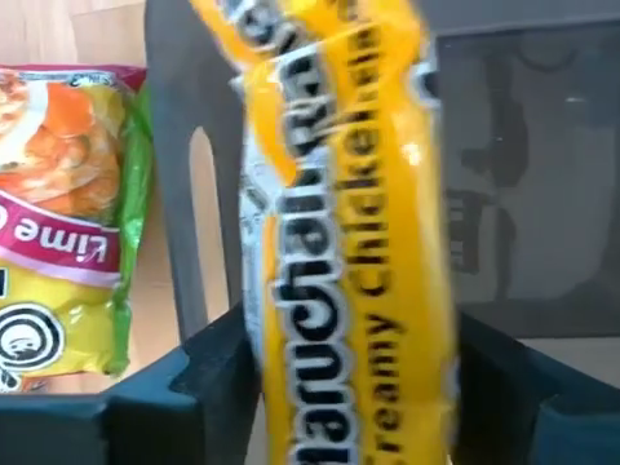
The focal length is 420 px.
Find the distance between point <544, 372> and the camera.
Approximately 0.066 meters.
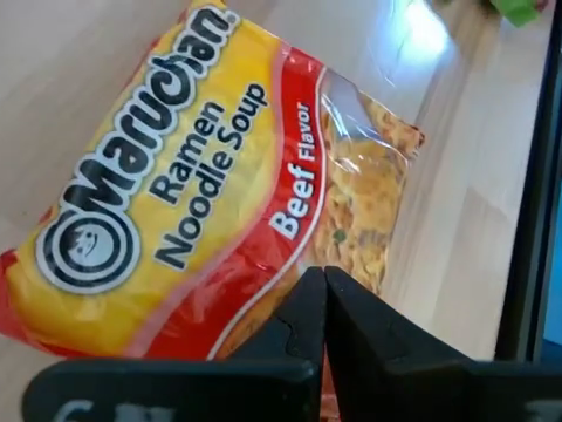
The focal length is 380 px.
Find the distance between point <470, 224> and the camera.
Approximately 0.211 meters.
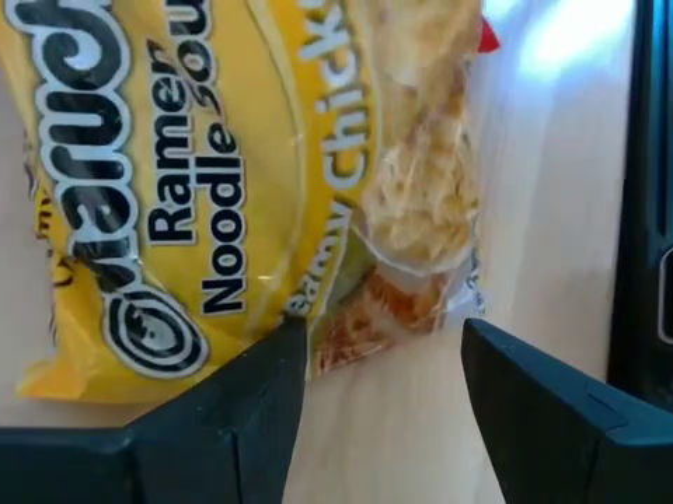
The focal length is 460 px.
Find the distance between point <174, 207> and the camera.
Approximately 0.080 meters.
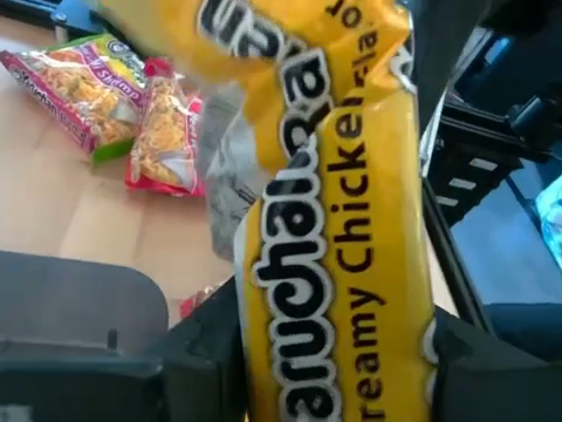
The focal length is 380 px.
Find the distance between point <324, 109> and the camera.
Approximately 0.067 meters.
